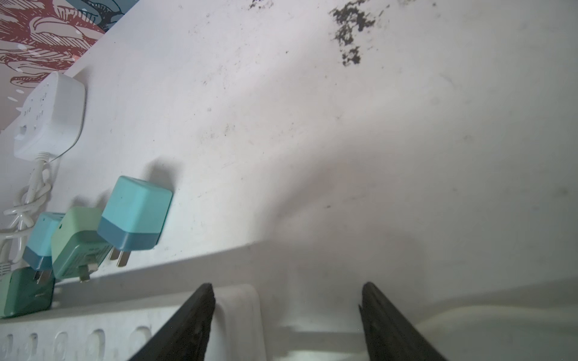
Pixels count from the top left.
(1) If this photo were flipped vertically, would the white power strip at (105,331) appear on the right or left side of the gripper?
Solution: left
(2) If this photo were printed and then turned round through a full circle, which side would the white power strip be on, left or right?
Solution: left
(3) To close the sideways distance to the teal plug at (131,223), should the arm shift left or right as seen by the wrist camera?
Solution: left
